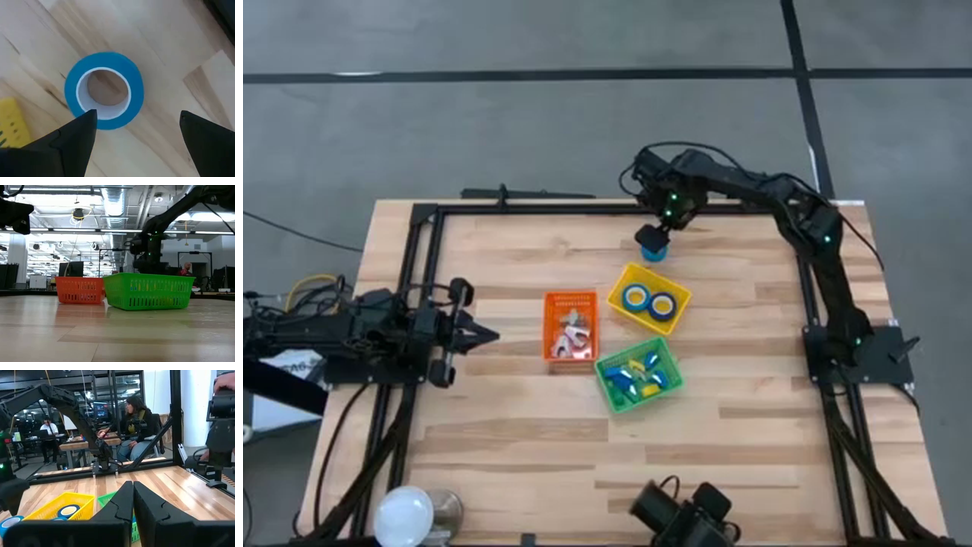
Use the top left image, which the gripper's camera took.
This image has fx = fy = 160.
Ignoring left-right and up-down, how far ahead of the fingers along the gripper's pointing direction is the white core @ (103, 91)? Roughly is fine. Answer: ~0.04 meters
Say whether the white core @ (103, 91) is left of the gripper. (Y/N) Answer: Y
